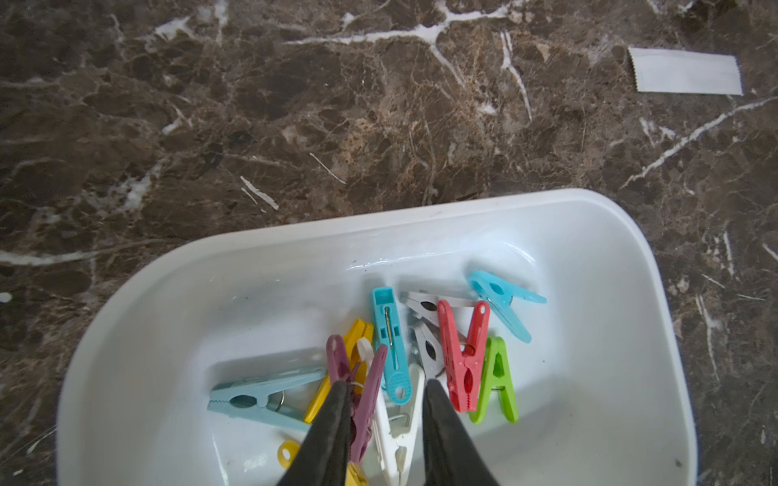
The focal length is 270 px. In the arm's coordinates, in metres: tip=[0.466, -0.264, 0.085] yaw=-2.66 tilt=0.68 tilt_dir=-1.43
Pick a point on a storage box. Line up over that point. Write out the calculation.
Storage box: pixel (590, 252)
Going straight down, the gripper lands at: (363, 366)
Gap right in the picture ≈ 0.128 m
Gap up in the picture ≈ 0.054 m
Picture right, in the arm's axes = (cos(yaw), sin(yaw)) = (cos(-2.66), sin(-2.66)) = (-0.886, -0.463)
Picture up, in the arm's axes = (-sin(yaw), cos(yaw)) = (0.463, -0.886)
Move = gap right * picture right + gap up * picture up = 0.128 * (-0.886, -0.463) + 0.054 * (0.463, -0.886) = (-0.088, -0.107) m
New position = tip + move = (0.466, -0.264) + (-0.088, -0.107) = (0.378, -0.371) m
Distance to move = sqrt((-0.088)^2 + (-0.107)^2) = 0.139 m
Lined up before moving (within 0.02 m)? 0.139 >= 0.02, so no
